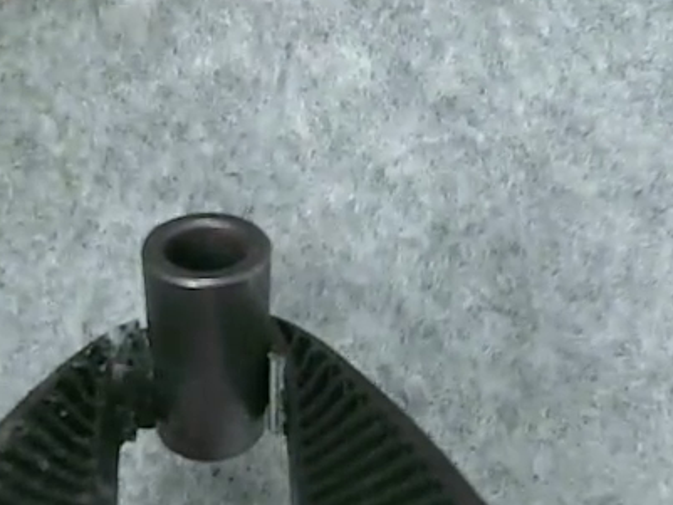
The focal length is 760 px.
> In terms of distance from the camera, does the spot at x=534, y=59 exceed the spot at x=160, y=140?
Yes.
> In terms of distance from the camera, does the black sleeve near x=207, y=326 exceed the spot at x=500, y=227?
No.
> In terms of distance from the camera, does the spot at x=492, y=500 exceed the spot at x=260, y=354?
Yes.
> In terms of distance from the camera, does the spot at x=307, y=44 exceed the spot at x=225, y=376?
Yes.
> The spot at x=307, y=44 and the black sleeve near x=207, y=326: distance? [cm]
Approx. 8.4 centimetres.
